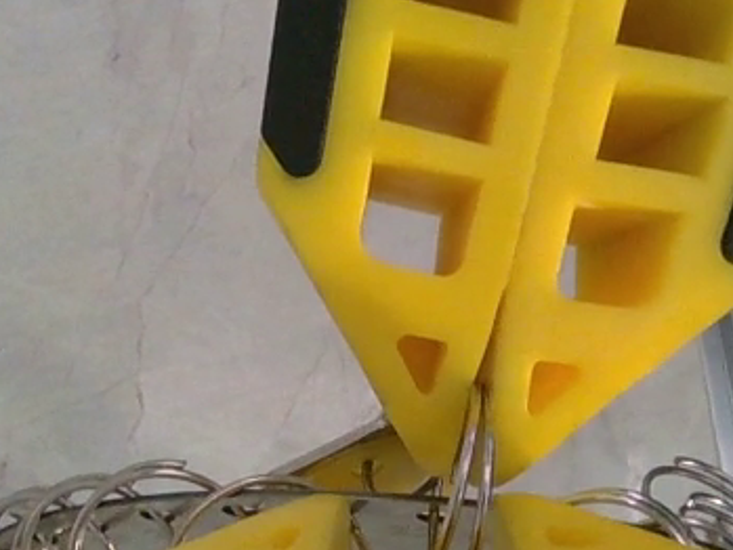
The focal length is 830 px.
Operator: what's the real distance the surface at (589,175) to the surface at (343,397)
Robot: About 27.6 cm.
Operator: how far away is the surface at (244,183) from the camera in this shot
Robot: About 40.3 cm.
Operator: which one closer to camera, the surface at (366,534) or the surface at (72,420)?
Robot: The surface at (366,534).
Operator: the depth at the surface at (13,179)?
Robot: About 39.9 cm.
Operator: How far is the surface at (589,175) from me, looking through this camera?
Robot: About 7.4 cm.
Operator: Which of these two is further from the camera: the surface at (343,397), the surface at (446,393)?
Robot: The surface at (343,397).
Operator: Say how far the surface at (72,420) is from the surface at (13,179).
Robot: About 13.3 cm.
